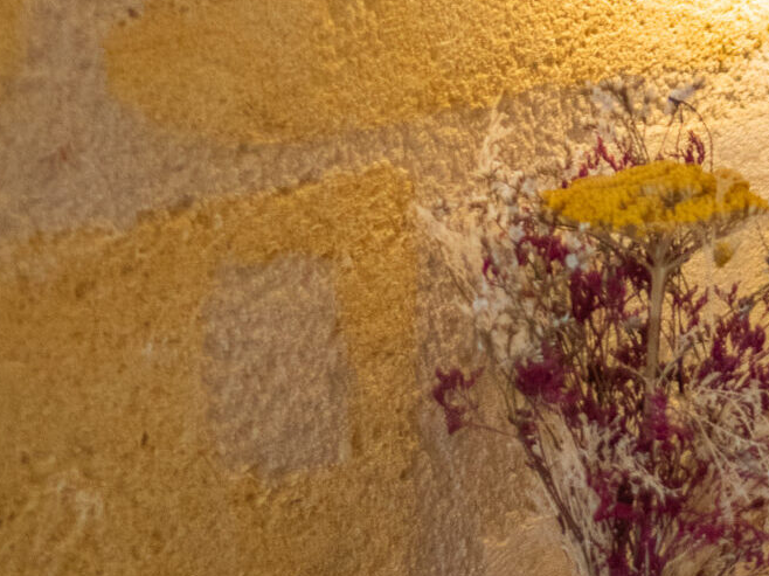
Query: how long the yellow dried flower located at <658, 200> is, in feet?
Result: 0.3 feet.
Query: Range to the dried flower bouquet located at <678, 372>, in feet?
Result: 6.4 feet.
